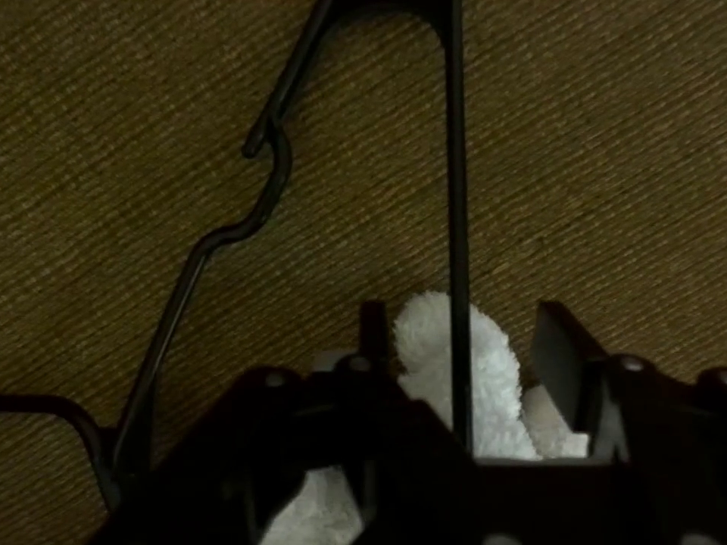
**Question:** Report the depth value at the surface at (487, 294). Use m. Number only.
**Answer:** 0.235

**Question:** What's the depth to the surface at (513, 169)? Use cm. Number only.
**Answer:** 22.7

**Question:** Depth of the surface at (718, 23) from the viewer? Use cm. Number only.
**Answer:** 22.2

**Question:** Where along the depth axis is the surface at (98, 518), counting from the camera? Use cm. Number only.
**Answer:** 23.5

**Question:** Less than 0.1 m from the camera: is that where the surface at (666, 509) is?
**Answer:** yes

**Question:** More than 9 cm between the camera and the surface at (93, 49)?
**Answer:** yes

